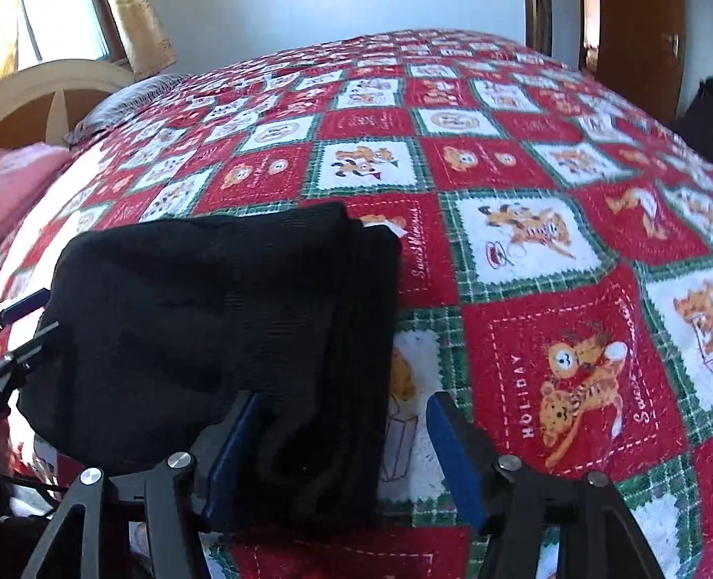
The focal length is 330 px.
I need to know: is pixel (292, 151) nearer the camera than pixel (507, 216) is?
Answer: no
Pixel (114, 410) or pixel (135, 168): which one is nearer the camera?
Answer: pixel (114, 410)
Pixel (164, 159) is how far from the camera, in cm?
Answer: 38.5 cm
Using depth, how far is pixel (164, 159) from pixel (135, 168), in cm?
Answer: 5.8 cm
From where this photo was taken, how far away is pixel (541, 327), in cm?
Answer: 12.6 cm
